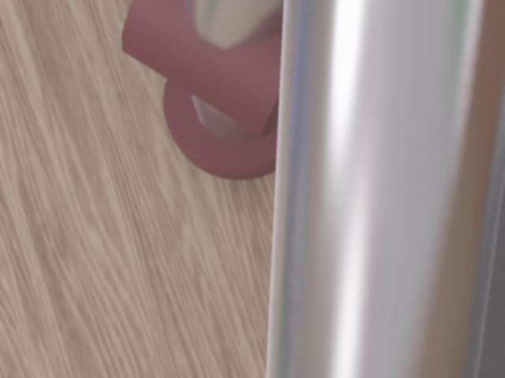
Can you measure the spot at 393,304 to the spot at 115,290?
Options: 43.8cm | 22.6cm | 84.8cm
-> 43.8cm
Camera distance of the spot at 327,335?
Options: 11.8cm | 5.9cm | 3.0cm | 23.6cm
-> 23.6cm
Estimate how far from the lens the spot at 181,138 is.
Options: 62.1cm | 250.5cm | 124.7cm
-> 62.1cm
